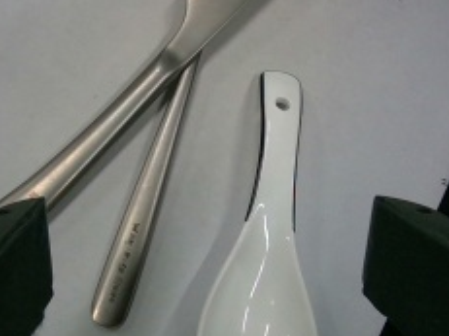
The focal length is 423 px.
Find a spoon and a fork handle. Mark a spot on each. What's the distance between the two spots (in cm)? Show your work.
Spoon: pixel (263, 315), depth ≈ 14.7 cm
Fork handle: pixel (146, 212), depth ≈ 15.9 cm
Offset in the image plane ≈ 5.4 cm
Depth offset = 15.9 − 14.7 = 1.2 cm
Total distance = √(offset in the image plane² + depth offset²) = √(5.4² + 1.2²) = 5.5 cm
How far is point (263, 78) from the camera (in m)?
0.175
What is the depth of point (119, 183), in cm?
16.3
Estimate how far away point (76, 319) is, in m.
0.150
